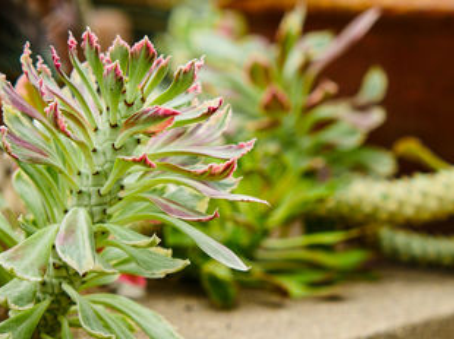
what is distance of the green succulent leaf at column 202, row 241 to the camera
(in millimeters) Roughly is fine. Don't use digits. five hundred thirty-nine millimetres
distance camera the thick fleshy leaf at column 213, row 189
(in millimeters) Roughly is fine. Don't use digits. five hundred forty-four millimetres
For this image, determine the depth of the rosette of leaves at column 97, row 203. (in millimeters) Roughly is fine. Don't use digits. five hundred sixty-three millimetres
